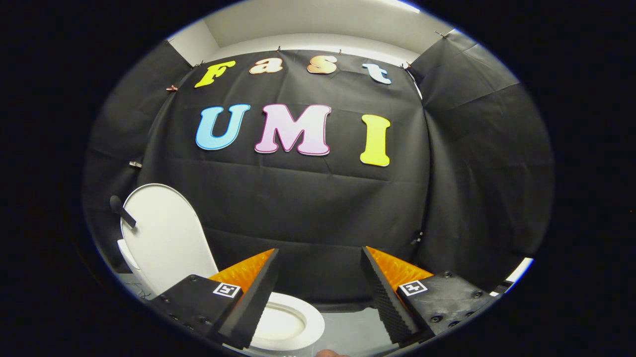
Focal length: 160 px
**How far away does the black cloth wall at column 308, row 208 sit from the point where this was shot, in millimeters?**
about 749 millimeters

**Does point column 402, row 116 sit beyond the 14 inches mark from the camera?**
yes

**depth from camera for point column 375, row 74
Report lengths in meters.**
about 0.945 meters

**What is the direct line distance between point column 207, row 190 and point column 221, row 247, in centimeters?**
about 35.9 centimeters

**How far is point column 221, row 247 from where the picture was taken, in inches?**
about 27.5 inches

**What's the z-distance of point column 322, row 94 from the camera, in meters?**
about 0.850 meters

